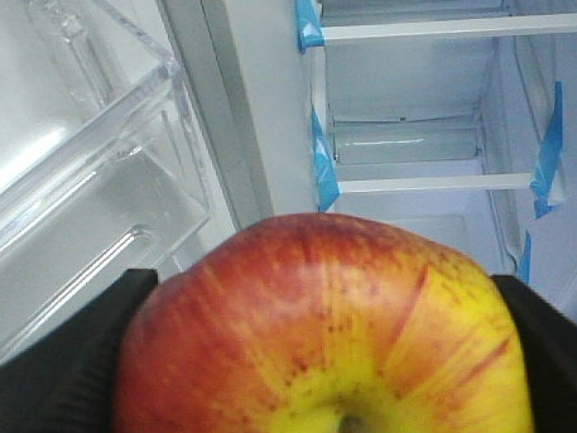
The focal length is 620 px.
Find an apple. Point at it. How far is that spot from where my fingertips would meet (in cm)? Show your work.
Where the fingertips would meet: pixel (323, 314), depth: about 12.0 cm
Apple: pixel (332, 349), depth: about 8.5 cm
Forward = object depth - fingertip depth = 8.5 - 12.0 = -3.5 cm
Right of the fingertips: about 0.1 cm
Down from the fingertips: about -0.4 cm
Distance = sqrt(forward^2 + right^2 + down^2) = sqrt((-3.5)^2 + 0.1^2 + (-0.4)^2) = 3.5 cm
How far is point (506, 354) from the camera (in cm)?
9.0
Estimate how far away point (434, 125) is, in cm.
111.0
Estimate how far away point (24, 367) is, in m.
0.082
